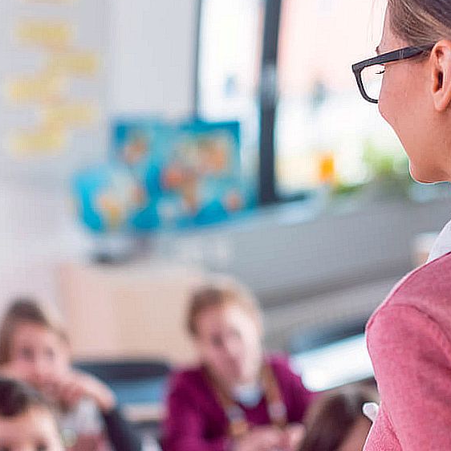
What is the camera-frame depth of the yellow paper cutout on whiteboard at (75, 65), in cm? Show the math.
Edges: (46, 63), (98, 63)
Physical size across the view: about 24.4 cm
Size in pixels = 98 - 46 = 52 px
Focal length: about 1230 px
Distance = focal length * physical size / size in pixels = 1230 * 24.4 / 52 = 577.2 cm
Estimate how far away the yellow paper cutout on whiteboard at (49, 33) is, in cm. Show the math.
Edges: (18, 34), (73, 34)
Physical size across the view: about 25.7 cm
Size in pixels = 73 - 18 = 55 px
Distance = focal length * physical size / size in pixels = 1230 * 25.7 / 55 = 574.7 cm
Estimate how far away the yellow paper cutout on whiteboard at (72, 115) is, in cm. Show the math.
Edges: (40, 116), (98, 113)
Physical size across the view: about 27.4 cm
Size in pixels = sqrt((98 - 40)^2 + (116 - 113)^2) = 58 px
Distance = focal length * physical size / size in pixels = 1230 * 27.4 / 58 = 581.1 cm
